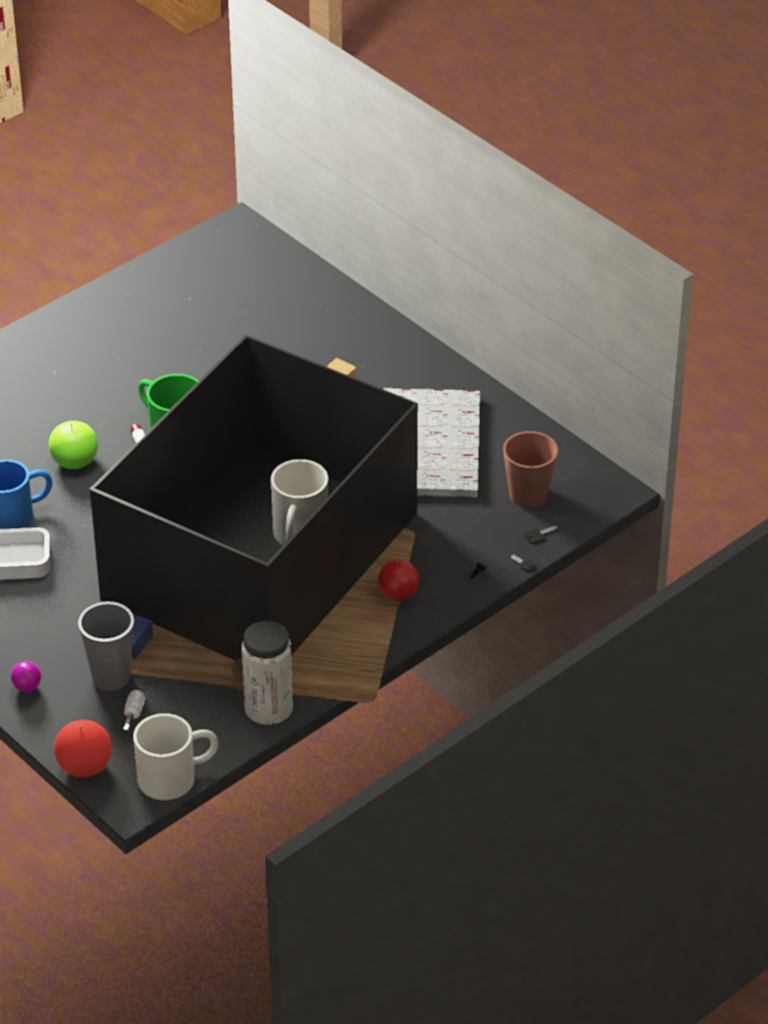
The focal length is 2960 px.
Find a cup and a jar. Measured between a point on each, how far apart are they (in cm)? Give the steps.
Cup: pixel (529, 467), depth ≈ 439.5 cm
Jar: pixel (267, 672), depth ≈ 406.2 cm
Gap across the image ≈ 47.2 cm
Depth gap = 439.5 - 406.2 = 33.3 cm
Total distance = sqrt(gap across the image^2 + depth gap^2) = sqrt(47.2^2 + 33.3^2) = 57.8 cm
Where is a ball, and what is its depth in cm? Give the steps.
Pixel: (25, 676)
Edges: (11, 677), (40, 677)
Apparent span = 40 - 11 = 29 px
Physical span ≈ 4.1 cm
Distance = focal length * physical span / apparent span = 2960 * 4.1 / 29 = 418.5 cm
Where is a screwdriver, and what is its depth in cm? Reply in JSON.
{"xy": [133, 708], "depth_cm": 413.5}
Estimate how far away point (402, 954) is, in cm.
396.6
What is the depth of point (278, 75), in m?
4.75
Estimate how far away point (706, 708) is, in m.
4.21
